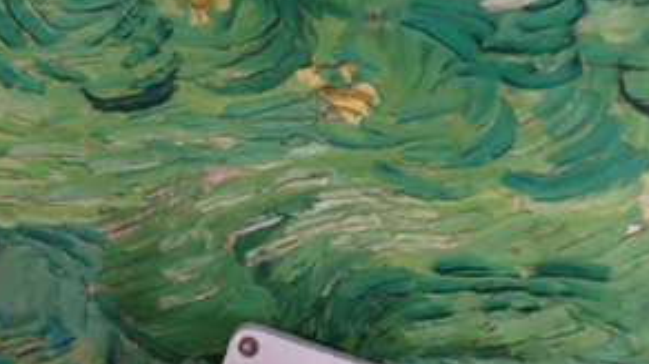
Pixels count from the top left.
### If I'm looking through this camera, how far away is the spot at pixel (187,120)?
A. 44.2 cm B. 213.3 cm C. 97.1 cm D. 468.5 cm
A.

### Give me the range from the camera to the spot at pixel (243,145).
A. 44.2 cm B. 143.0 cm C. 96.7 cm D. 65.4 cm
A.

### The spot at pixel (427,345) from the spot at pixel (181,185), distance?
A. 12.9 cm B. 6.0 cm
A.

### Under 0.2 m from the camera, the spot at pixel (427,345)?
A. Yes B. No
B.

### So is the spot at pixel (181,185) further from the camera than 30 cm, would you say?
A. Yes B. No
A.

